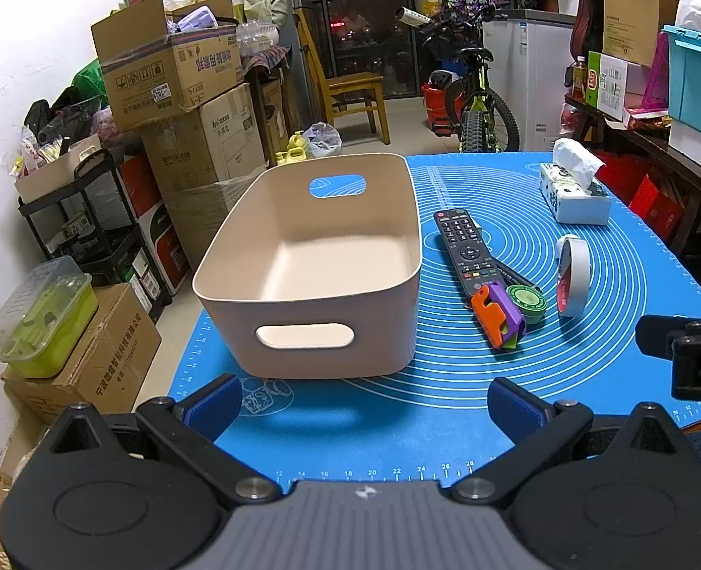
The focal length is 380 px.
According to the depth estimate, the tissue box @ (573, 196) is 48 cm from the camera.
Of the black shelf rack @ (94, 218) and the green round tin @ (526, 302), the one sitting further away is the black shelf rack.
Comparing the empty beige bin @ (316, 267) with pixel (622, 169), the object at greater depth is pixel (622, 169).
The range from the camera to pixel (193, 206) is 117 cm.
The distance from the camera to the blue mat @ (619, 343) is 33 cm.
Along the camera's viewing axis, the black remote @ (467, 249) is 45 cm out.
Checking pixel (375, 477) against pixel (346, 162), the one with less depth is pixel (375, 477).
